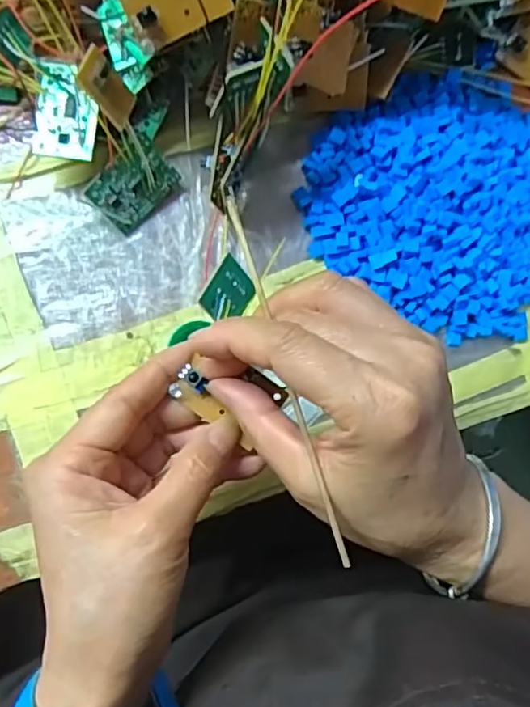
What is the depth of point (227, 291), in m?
0.267
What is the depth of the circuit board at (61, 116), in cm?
29.2
